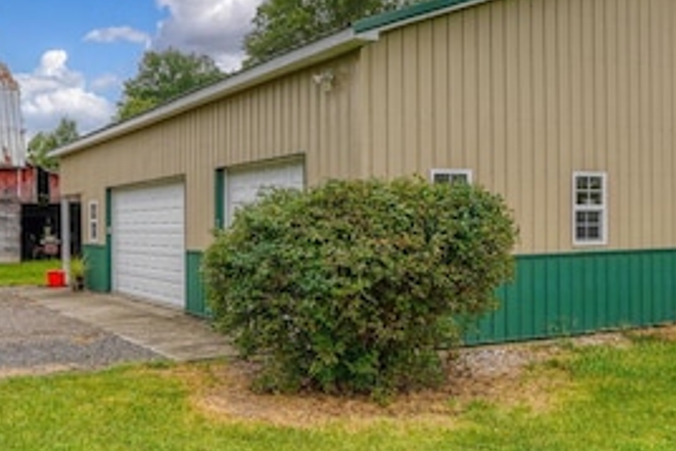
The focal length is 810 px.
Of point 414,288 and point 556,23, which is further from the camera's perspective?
point 556,23

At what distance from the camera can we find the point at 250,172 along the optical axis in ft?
34.5

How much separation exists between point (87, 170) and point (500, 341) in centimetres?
1036

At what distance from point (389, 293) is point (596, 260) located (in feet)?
14.3

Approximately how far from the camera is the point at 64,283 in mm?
16894

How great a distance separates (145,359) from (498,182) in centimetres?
431

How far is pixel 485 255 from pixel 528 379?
51.9 inches

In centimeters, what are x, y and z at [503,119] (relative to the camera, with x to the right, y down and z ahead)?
(178, -120, 929)

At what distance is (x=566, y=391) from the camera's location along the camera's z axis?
7197 millimetres

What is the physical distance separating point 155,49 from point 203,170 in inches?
1858

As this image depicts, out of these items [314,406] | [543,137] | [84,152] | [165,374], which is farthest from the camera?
[84,152]

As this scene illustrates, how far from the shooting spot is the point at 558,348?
9133mm

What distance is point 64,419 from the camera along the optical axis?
5.95 metres

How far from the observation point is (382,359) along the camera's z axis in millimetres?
6914

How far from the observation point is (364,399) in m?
6.77

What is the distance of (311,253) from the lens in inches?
255

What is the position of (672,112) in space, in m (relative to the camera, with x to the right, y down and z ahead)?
(4.08, -1.45, 10.75)

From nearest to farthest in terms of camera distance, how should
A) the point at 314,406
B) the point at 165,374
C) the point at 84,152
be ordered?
the point at 314,406
the point at 165,374
the point at 84,152

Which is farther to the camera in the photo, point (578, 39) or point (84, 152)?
point (84, 152)

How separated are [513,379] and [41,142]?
59051mm

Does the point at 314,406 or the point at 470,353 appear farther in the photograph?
the point at 470,353

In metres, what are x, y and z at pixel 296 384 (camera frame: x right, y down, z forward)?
(-0.38, 1.33, 6.97)

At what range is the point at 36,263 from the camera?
2515cm
